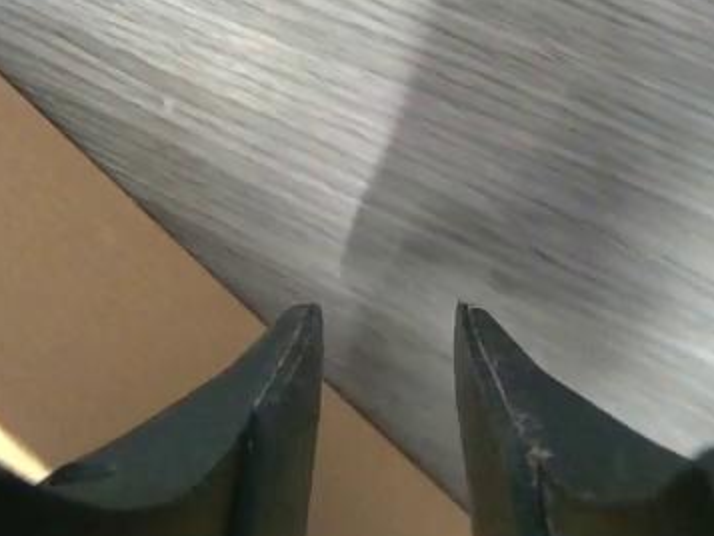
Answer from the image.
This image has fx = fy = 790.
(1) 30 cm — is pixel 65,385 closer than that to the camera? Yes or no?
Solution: yes
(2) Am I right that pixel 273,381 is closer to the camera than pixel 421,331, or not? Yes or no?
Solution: yes
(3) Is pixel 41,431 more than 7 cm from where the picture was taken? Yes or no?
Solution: yes
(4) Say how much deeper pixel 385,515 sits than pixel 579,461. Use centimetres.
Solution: 9.3
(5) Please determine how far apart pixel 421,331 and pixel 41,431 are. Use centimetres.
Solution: 7.7
